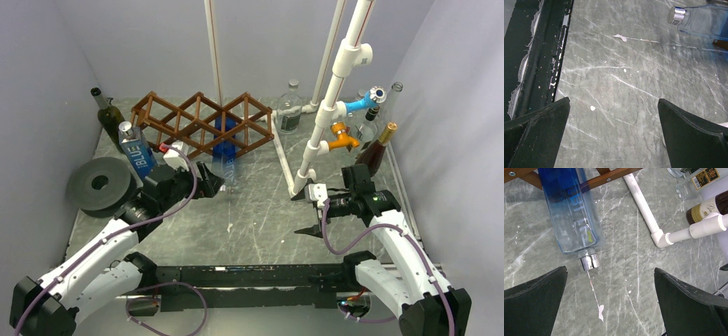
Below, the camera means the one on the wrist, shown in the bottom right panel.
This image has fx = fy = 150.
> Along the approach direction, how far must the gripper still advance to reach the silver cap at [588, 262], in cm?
Roughly 5.3 cm
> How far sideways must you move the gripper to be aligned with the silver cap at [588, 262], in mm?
Left: 37 mm
